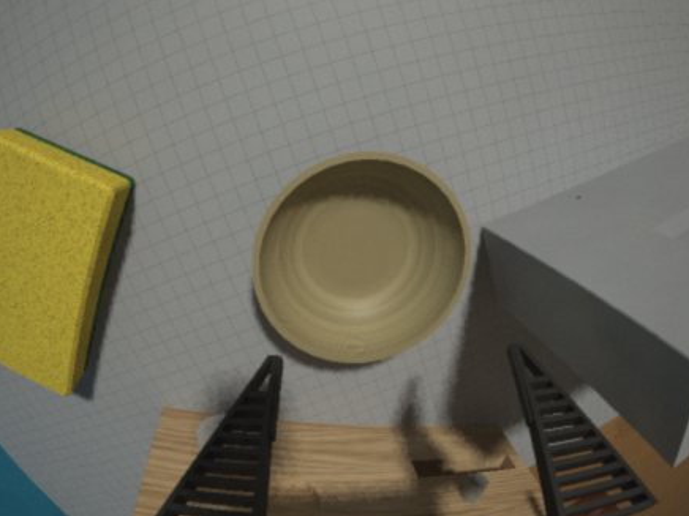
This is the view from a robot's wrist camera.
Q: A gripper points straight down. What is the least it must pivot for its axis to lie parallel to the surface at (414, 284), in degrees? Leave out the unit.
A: 46
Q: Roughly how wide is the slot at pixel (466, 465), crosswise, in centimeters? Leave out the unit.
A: 1.4
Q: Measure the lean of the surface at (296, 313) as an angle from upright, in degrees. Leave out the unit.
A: 33
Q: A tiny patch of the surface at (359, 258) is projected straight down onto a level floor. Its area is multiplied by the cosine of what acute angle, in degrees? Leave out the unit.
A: 0
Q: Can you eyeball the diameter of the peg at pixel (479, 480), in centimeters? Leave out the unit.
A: 1.1
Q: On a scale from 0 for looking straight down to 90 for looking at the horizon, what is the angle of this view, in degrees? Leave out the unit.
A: 21
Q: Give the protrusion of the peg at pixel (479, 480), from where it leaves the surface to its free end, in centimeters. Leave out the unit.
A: 1.3
